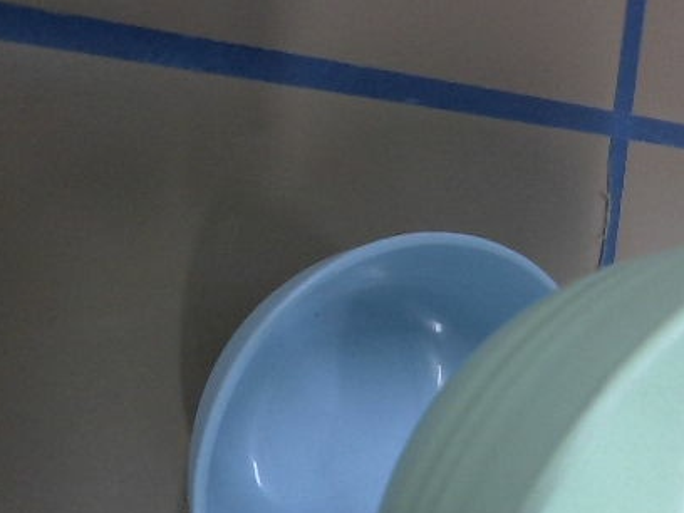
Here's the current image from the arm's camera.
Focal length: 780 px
The distance between the lens and the point at (574,210) is 30.5 cm.
The distance between the lens and the point at (592,198) is 30.9 cm.
The distance between the lens and the point at (41,371) is 21.9 cm.
The distance between the lens and the point at (98,351) is 22.6 cm.
The distance between the lens and the point at (114,240) is 22.6 cm.
